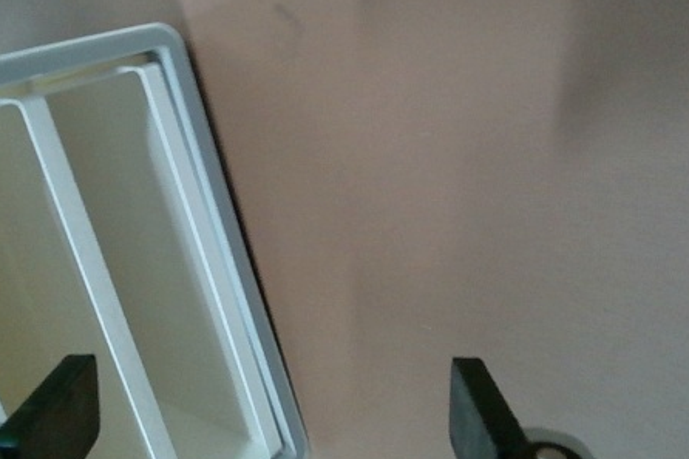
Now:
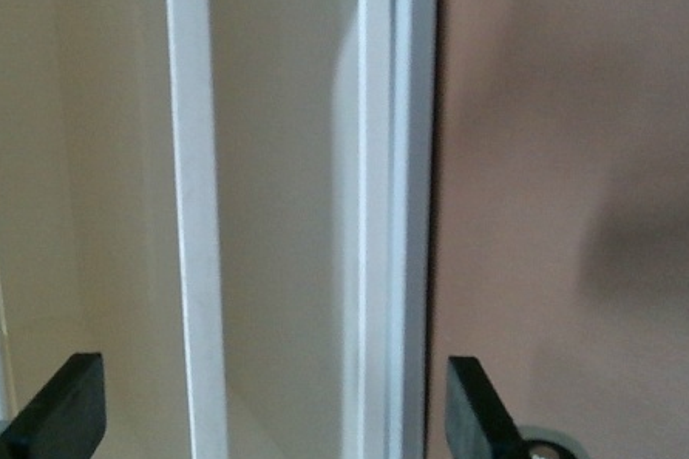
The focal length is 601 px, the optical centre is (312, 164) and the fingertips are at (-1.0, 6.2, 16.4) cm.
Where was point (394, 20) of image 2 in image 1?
[174, 103]
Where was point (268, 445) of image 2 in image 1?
[188, 419]
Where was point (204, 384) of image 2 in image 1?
[136, 384]
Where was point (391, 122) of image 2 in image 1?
[191, 161]
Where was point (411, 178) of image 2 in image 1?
[215, 192]
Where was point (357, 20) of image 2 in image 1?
[151, 110]
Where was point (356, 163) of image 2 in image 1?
[178, 194]
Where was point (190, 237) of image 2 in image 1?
[90, 275]
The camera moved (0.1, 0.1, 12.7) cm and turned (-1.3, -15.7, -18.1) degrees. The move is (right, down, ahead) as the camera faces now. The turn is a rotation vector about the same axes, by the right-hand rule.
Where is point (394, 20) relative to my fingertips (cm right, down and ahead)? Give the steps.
Match in image 1: (174, 103)
Lens distortion: small
Without the rotation = (174, 103) rotated by (1.3, 15.7, 18.1) degrees = (366, 77)
Parallax in y = 77 − 20 = 57 px
Pixels from centre = 77 − 164 = -87 px
Depth = (focal length × move down − pixels from centre × move ahead) ÷ parallax = (601 × 0.1 − (-87) × 12.7) ÷ 57 = (60.1 − (-1104.9)) ÷ 57 = 1165 ÷ 57 = 20.4 cm
Right of the camera = (x − centre x) × depth ÷ focal length = (394 − 312) × 20.4 ÷ 601 = 2.8 cm
Down from the camera = (y − centre y) × depth ÷ focal length = (20 − 164) × 20.4 ÷ 601 = -4.9 cm
Offset = (right, down, depth) − fingertips = (2.8, -4.9, 20.4) − (-1.0, 6.2, 16.4) = (3.8, -11.1, 4.0) cm
Between the fingers? no
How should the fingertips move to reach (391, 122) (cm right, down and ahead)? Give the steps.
Match in image 1: (191, 161)
Lens distortion: small
Without the rotation = (191, 161) rotated by (1.3, 15.7, 18.1) degrees = (364, 136)
Parallax in x = 364 − 391 = -27 px
Pixels from centre = 364 − 312 = 52 px
Depth = (focal length × move right − pixels from centre × move ahead) ÷ parallax = (601 × 0.1 − 52 × 12.7) ÷ (-27) = (60.1 − 660.4) ÷ (-27) = -600.3 ÷ (-27) = 22.2 cm
Right of the camera = (x − centre x) × depth ÷ focal length = (391 − 312) × 22.2 ÷ 601 = 2.9 cm
Down from the camera = (y − centre y) × depth ÷ focal length = (122 − 164) × 22.2 ÷ 601 = -1.6 cm
Offset = (right, down, depth) − fingertips = (2.9, -1.6, 22.2) − (-1.0, 6.2, 16.4) = (3.9, -7.8, 5.8) cm
Between the fingers? no
